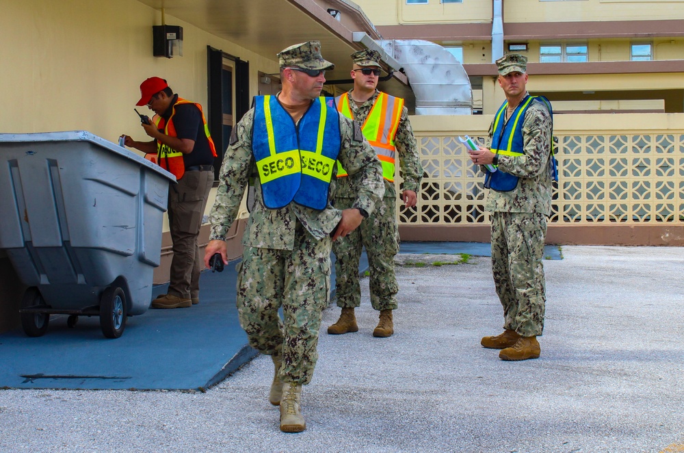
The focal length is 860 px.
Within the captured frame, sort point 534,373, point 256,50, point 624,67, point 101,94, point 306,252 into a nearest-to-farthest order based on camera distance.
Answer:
point 306,252 → point 534,373 → point 101,94 → point 256,50 → point 624,67

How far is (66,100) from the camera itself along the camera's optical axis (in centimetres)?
688

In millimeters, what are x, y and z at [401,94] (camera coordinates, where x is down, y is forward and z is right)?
(-2849, 18516, 1288)

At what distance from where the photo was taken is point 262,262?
4.00 metres

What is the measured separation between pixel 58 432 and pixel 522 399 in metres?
2.32

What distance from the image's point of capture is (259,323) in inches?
159

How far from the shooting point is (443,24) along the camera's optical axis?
2956 centimetres

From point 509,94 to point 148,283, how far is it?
2.89 meters

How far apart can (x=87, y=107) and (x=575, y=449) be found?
5.09 m

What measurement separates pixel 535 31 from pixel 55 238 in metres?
26.6

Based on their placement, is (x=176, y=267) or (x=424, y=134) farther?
(x=424, y=134)

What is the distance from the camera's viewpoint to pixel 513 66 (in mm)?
5418

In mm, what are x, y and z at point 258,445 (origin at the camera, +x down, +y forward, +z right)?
(952, 3748, -365)

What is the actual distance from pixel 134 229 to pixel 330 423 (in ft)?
8.15

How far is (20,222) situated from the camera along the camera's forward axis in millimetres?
5375

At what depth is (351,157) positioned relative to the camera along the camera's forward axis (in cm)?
420

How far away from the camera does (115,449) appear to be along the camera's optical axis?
367cm

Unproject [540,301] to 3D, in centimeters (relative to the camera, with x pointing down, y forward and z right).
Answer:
(48, 546, 126)

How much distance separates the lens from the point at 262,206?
159 inches

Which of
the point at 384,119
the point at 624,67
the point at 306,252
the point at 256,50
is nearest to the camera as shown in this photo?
the point at 306,252

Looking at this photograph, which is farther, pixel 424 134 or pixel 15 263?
pixel 424 134

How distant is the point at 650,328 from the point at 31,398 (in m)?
4.62

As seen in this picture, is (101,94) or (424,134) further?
(424,134)
